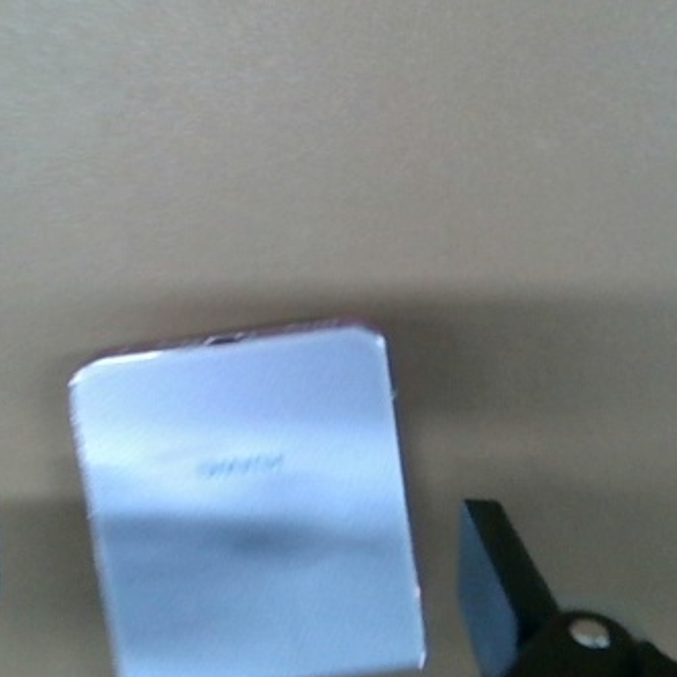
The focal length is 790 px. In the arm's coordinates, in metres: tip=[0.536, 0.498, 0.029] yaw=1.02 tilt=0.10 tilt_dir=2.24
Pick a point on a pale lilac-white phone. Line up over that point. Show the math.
Pale lilac-white phone: at (247, 510)
Spot straight below the gripper: (236, 493)
Error right in the picture ~ 0.003 m
Error up in the picture ~ -0.004 m
Picture right, in the arm's axes = (cos(yaw), sin(yaw)) = (cos(1.02), sin(1.02)) = (0.523, 0.852)
Picture up, in the arm's axes = (-sin(yaw), cos(yaw)) = (-0.852, 0.523)
Move = error right * picture right + error up * picture up = 0.003 * (0.523, 0.852) + (-0.004) * (-0.852, 0.523) = (0.005, 0.000) m
New position = tip + move = (0.536, 0.498) + (0.005, 0.000) = (0.541, 0.498) m
Distance to move = sqrt(0.005**2 + 0.000**2) = 0.005 m
Lined up before moving (within 0.02 m)? 0.005 < 0.02, so yes
